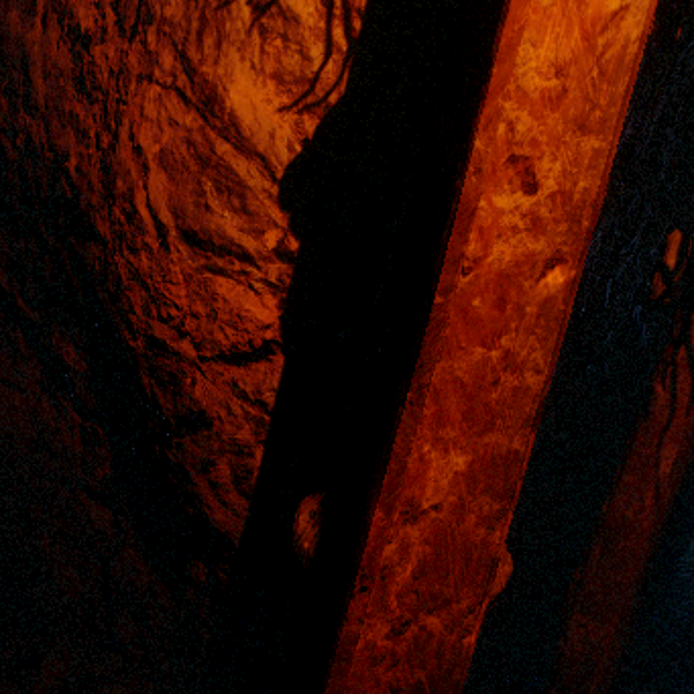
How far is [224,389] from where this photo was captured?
2.22m

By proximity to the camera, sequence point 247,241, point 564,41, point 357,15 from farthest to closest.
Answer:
point 247,241 → point 357,15 → point 564,41

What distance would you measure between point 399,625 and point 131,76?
2.05m

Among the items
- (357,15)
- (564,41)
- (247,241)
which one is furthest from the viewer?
(247,241)

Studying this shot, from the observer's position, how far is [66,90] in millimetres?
2569

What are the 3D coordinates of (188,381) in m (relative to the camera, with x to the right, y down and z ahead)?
(-0.57, 0.14, 2.27)

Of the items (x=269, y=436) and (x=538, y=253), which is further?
(x=269, y=436)

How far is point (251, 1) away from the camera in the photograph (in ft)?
6.76

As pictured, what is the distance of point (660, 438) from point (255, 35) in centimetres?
206

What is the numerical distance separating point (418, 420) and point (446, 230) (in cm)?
30

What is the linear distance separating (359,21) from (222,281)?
0.84 m

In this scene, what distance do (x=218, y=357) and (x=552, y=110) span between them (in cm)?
144

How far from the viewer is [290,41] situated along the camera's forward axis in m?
2.04

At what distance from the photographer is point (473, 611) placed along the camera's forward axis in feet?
3.53

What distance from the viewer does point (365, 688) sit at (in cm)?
105

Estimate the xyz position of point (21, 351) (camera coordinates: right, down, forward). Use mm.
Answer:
(-1634, 34, 3103)

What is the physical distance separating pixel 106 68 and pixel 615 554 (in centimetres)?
271

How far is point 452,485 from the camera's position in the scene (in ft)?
3.46

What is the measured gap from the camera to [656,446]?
8.75 ft

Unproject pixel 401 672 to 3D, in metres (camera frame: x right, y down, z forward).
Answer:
(0.09, 0.56, 1.06)

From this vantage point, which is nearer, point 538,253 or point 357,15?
point 538,253

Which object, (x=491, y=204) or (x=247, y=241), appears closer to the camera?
(x=491, y=204)

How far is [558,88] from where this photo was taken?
1032mm
